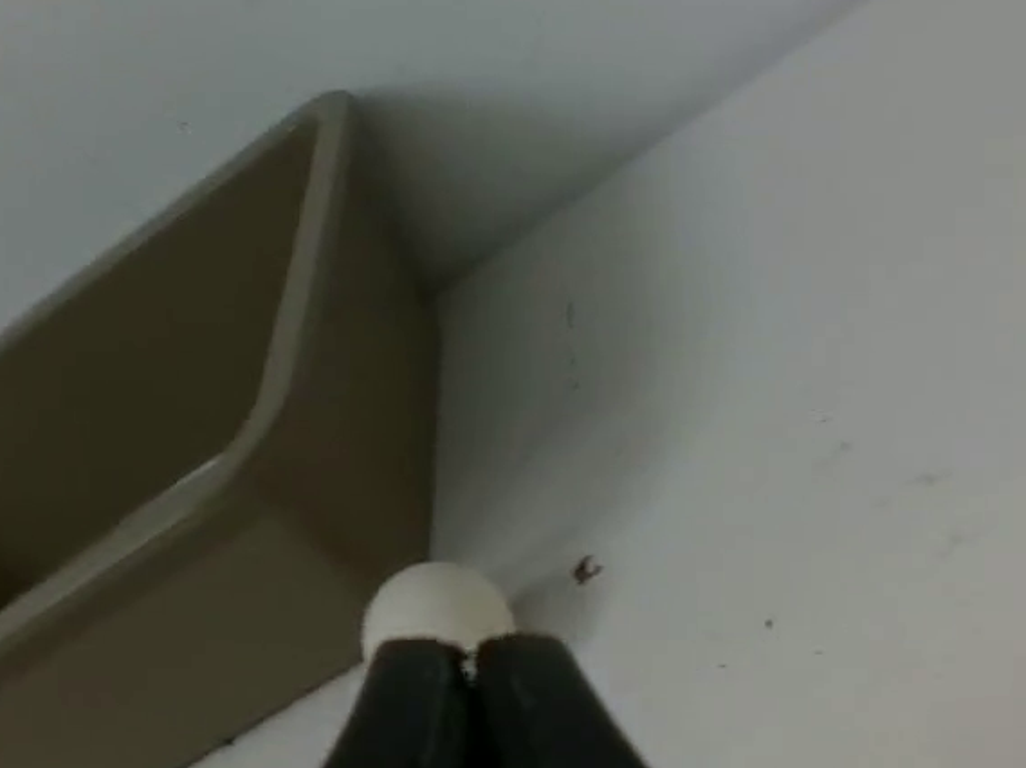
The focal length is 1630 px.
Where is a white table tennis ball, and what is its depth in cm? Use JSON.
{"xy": [439, 603], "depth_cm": 42.3}
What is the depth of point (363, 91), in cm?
60.3
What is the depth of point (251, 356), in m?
0.642
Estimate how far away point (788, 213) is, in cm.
50.5
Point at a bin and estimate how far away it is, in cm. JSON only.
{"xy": [94, 554], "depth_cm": 44.3}
